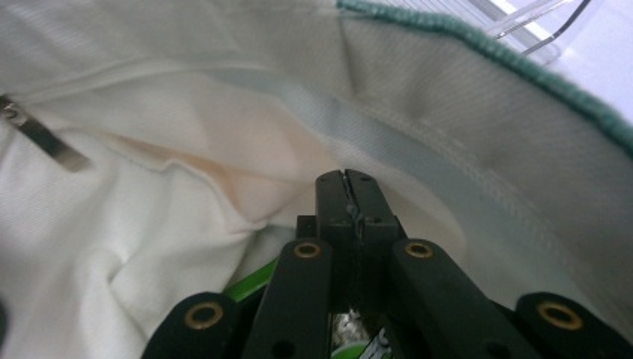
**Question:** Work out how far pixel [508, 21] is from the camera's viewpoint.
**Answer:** Roughly 23.0 cm

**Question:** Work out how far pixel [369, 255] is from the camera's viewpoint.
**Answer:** Roughly 7.8 cm

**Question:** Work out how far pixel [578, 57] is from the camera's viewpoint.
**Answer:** Roughly 21.0 cm

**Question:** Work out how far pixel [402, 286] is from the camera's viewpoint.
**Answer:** Roughly 6.5 cm

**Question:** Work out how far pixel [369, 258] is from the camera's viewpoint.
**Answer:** Roughly 7.8 cm

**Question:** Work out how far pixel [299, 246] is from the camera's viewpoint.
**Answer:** Roughly 7.3 cm

